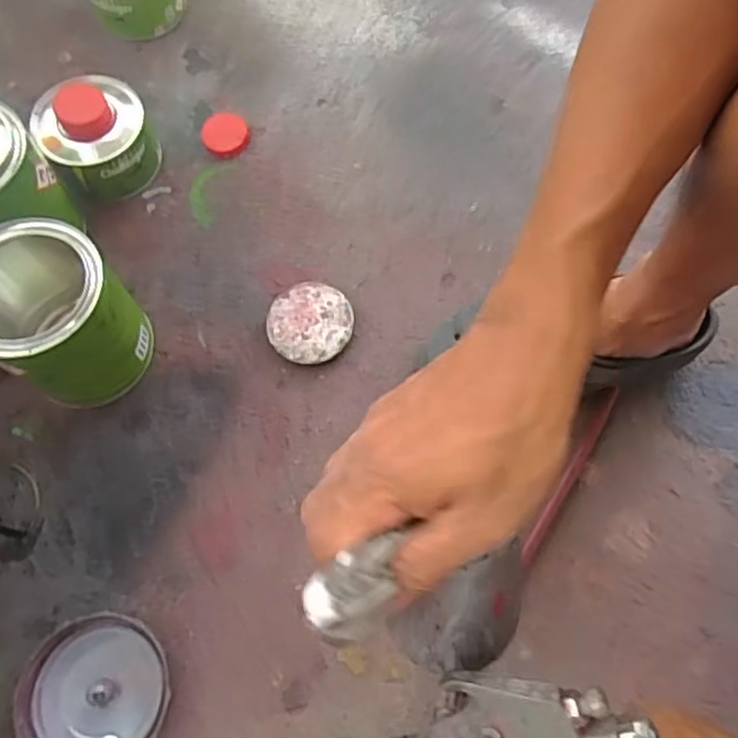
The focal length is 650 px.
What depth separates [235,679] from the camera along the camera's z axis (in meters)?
0.52

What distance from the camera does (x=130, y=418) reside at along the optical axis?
0.58 metres

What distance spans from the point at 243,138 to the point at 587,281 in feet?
1.64

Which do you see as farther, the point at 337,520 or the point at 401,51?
the point at 401,51

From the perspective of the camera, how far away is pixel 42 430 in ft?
1.89

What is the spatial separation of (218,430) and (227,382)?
1.74 inches

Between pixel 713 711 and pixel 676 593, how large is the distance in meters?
0.09

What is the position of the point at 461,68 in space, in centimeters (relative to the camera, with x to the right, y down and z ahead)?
(10.3, -33.2, 69.2)

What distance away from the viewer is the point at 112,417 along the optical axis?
580 mm

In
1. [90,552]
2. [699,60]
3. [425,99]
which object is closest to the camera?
[699,60]

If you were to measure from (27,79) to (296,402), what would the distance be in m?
0.49

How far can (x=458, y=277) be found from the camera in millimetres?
620

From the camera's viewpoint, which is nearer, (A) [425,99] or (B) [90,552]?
(B) [90,552]

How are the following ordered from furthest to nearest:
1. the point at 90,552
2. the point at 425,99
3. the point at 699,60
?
the point at 425,99 > the point at 90,552 > the point at 699,60

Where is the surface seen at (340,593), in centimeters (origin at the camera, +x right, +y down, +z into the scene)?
(-1.1, 9.2, 27.2)

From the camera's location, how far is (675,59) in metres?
0.26

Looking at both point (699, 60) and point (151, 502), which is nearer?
point (699, 60)

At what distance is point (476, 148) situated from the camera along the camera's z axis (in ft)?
2.16

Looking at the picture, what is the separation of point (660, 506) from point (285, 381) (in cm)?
34.2

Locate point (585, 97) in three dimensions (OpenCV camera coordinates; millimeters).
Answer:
(100, -126, 289)

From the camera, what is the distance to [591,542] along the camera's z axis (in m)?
0.54

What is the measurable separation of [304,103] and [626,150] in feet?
1.60

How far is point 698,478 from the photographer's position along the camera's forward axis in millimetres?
560
